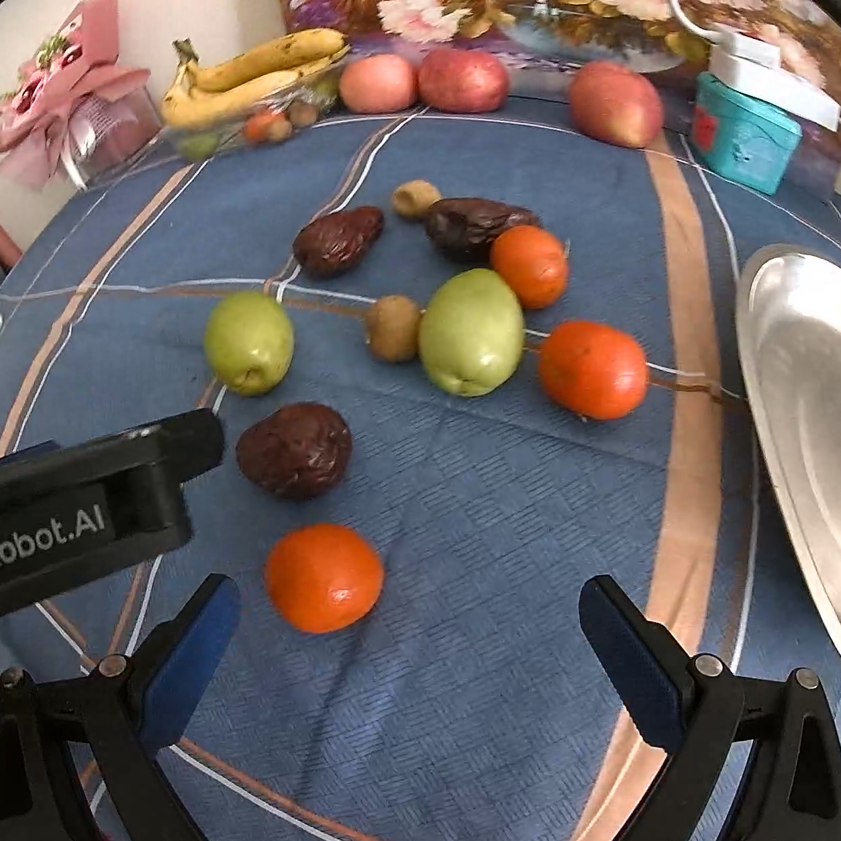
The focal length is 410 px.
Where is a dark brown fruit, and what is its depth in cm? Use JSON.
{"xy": [294, 452], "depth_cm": 12.7}
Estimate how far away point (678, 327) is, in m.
0.148
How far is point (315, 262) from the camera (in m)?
0.172
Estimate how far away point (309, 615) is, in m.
0.108
